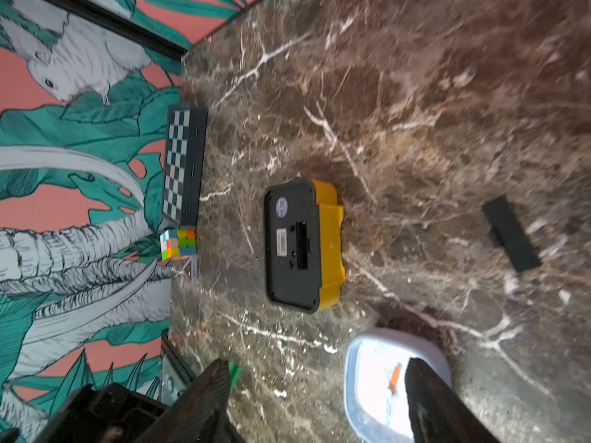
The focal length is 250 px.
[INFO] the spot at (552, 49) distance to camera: 16.7 centimeters
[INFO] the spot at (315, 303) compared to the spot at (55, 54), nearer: the spot at (315, 303)
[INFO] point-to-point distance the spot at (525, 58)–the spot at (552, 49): 1.4 centimeters
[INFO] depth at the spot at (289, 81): 36.8 centimeters
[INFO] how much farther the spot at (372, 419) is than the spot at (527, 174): 5.1 centimeters
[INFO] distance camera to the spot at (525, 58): 17.7 centimeters
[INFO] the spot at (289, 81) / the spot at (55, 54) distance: 52.4 centimeters
